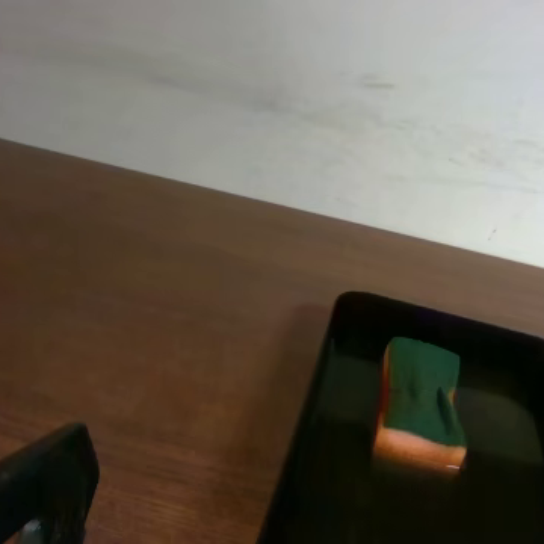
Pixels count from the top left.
1. For alignment with the sponge, is a left correction of the hand required? Reply YES or NO.
NO
2. Quick check: fingertips to the sponge, along the approach axis, how far? A rough figure will do.
Approximately 153 millimetres.
